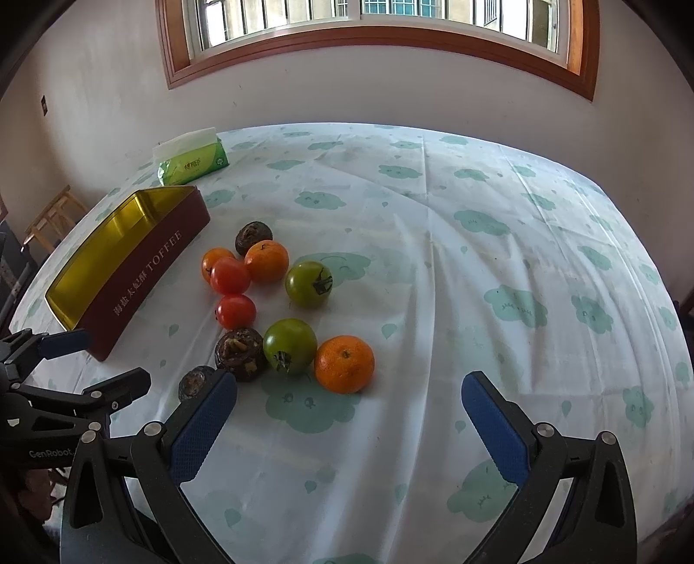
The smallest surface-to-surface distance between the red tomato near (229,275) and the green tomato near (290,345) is 56 mm.
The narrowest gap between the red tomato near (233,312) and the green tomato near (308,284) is 27 mm.
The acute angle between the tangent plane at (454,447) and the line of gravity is 90 degrees.
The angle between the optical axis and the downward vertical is 41 degrees.
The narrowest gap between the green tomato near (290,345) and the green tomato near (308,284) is 29 mm.
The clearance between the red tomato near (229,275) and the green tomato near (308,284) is 32 mm.
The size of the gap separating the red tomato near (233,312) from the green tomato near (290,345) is 33 mm.
